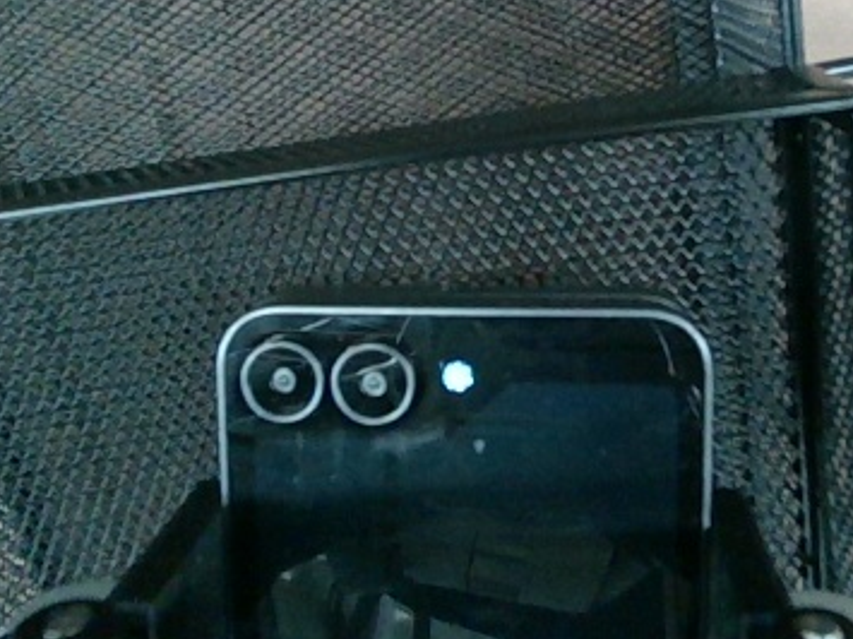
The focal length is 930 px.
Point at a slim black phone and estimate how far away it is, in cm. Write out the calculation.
Position in the image: (467, 486)
Opposite edges: (231, 526), (707, 526)
Size in the image = 707 - 231 = 476 px
Physical size: about 7.2 cm
Distance = focal length * physical size / size in the image = 930 * 7.2 / 476 = 14.1 cm
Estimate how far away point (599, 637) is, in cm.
13.9
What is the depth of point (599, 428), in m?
0.14
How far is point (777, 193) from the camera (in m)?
0.16
